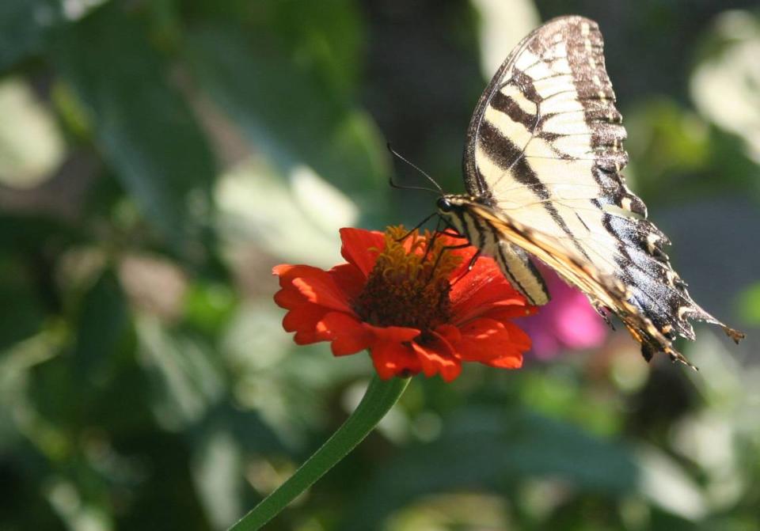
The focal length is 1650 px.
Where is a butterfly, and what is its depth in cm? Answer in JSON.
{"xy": [568, 189], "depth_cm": 37.9}
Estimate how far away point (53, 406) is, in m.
0.492
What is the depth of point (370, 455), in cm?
55.0
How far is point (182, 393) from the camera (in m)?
0.484
